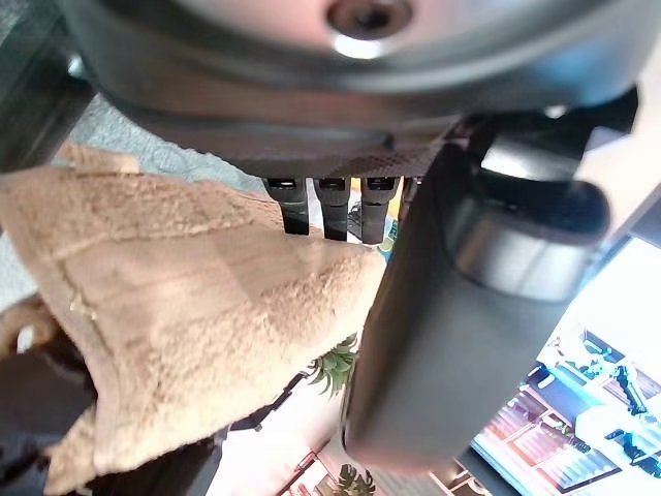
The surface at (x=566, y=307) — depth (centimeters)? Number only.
5.3
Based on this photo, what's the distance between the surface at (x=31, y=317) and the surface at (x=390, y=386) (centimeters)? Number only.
11.8
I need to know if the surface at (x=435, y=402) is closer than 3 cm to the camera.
no
